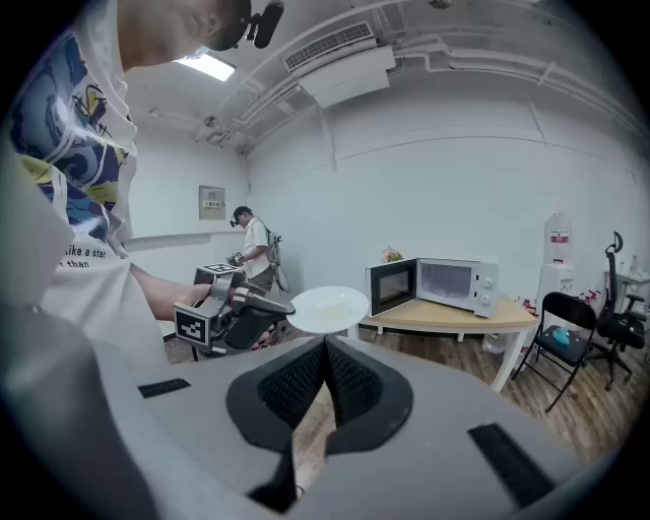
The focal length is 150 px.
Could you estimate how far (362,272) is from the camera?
5.574 ft

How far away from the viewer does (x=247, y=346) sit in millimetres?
198

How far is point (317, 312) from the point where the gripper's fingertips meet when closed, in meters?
0.167

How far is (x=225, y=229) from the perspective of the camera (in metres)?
2.270

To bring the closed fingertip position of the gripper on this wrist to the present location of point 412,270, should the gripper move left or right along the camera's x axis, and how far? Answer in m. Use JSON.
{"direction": "right", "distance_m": 0.486}

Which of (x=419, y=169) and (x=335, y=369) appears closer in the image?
(x=335, y=369)

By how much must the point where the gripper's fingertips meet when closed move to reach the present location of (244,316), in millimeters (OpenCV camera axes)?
(-125, 39, 116)

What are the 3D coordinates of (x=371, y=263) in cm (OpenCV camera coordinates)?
(49.3, 4.4, 163.3)

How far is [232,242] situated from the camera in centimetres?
238.8

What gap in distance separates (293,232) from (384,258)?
1.455 metres

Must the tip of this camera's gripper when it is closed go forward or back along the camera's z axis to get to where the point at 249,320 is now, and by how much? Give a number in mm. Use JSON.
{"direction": "forward", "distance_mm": 117}

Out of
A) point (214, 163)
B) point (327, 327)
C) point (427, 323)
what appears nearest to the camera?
point (327, 327)

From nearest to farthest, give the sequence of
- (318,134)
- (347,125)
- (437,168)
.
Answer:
1. (437,168)
2. (347,125)
3. (318,134)

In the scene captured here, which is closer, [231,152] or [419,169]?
[419,169]

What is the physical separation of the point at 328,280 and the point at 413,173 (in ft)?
5.084

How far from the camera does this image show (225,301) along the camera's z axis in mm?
203

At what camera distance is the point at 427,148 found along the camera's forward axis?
118.4 cm

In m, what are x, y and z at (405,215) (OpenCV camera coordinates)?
(0.793, -0.435, 1.394)

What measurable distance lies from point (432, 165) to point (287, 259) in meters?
2.123

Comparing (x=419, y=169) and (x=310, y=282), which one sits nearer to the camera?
(x=419, y=169)

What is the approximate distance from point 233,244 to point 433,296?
9.164 feet

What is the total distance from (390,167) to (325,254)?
1.240 metres

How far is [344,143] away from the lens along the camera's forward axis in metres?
1.603

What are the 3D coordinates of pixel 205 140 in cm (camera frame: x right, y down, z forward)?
(-199.4, -197.5, 176.2)

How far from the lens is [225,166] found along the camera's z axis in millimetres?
2161

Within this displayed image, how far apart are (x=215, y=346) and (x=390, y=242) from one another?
1.592 meters

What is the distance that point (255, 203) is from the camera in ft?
8.109
